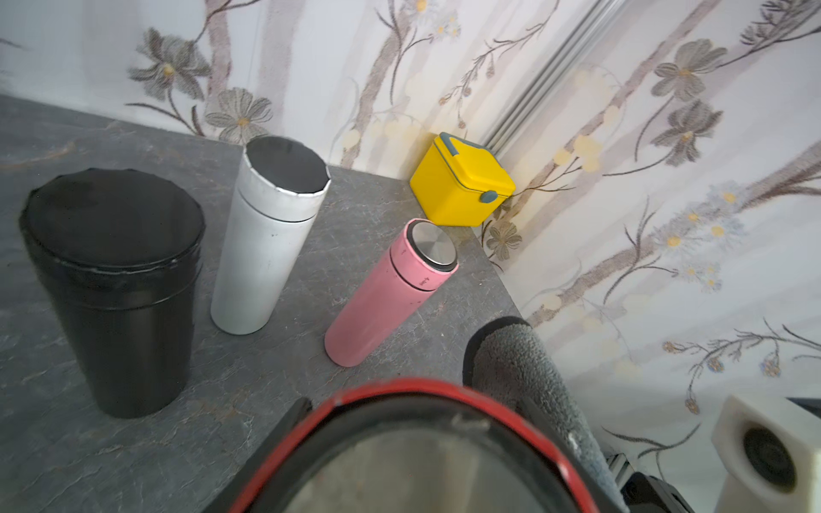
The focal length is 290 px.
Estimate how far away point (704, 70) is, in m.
0.516
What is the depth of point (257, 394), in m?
0.312
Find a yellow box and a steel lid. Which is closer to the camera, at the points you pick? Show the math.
Yellow box: at (460, 182), depth ≈ 63.1 cm
Steel lid: at (431, 243), depth ≈ 27.0 cm
Comparison: 27.0 < 63.1
Answer: steel lid
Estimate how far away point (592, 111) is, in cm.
65.2
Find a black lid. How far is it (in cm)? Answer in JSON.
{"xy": [107, 218], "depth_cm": 13.3}
